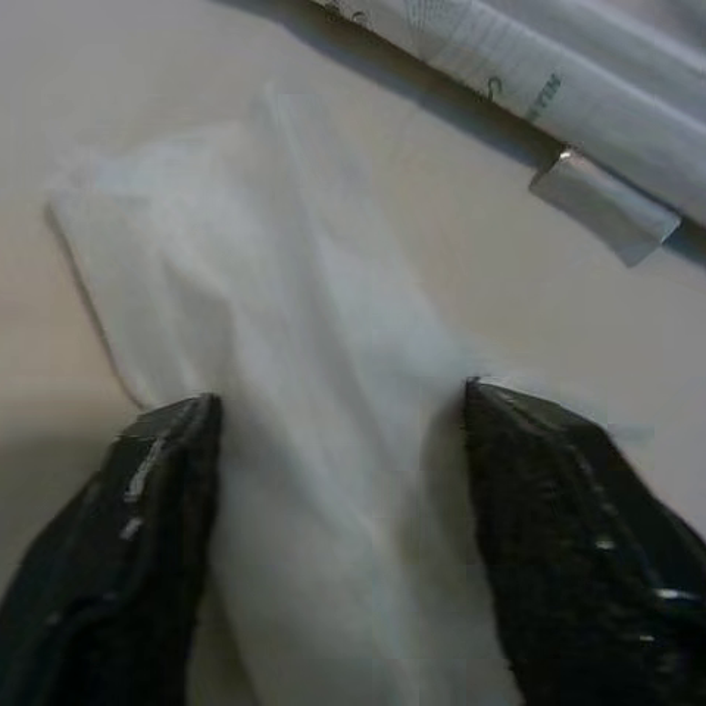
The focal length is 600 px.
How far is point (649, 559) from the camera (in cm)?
6.0
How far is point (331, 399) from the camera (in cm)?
9.8
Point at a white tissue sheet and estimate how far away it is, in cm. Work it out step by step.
Position in the image: (246, 275)
Edges: (222, 465), (465, 361)
Size in pixels = √((465 − 222)² + (465 − 361)²) = 264 px
Actual size ≈ 4.6 cm
Distance from the camera = focal length × actual size ÷ size in pixels = 600 × 4.6 ÷ 264 = 10.5 cm
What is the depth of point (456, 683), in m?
0.08
